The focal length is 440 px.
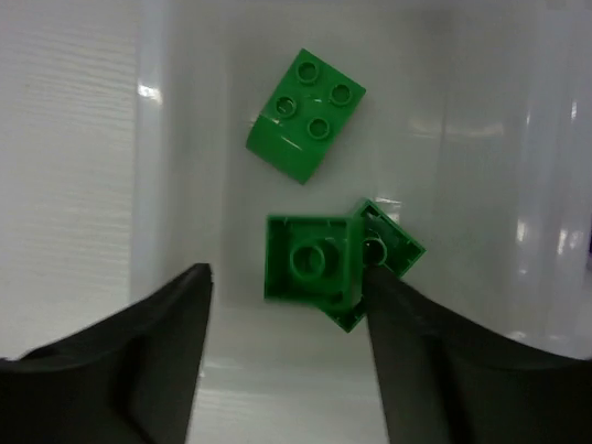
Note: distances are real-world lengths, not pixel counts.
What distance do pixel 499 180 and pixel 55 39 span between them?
21.3 centimetres

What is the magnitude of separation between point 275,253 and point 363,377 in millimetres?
84

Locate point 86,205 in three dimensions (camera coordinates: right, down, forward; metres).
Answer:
(-0.101, -0.008, 0.205)

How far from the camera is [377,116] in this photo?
0.629 feet

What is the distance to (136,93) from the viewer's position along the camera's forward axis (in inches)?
7.77

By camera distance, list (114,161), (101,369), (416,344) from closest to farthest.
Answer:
(101,369) < (416,344) < (114,161)

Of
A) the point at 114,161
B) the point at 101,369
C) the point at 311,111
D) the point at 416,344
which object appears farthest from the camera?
the point at 114,161

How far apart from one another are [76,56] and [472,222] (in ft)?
0.645

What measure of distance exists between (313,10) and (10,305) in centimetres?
20.4

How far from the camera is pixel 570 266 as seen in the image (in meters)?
0.198

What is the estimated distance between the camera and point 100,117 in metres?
0.200

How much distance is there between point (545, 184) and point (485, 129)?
0.120 feet

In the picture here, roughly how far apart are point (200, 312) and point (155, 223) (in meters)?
0.086

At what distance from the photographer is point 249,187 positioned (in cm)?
19.9

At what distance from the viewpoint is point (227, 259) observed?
20.5 cm

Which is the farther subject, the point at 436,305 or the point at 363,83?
the point at 363,83

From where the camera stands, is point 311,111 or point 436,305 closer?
point 436,305

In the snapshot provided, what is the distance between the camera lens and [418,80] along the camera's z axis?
0.188m

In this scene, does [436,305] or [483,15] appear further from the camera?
[483,15]

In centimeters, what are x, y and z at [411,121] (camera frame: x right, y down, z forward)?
(5.1, -4.4, 19.1)

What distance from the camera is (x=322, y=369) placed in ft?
0.692

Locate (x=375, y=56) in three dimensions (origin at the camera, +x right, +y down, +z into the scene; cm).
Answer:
(3.5, -7.2, 18.9)

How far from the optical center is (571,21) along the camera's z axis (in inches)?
7.21
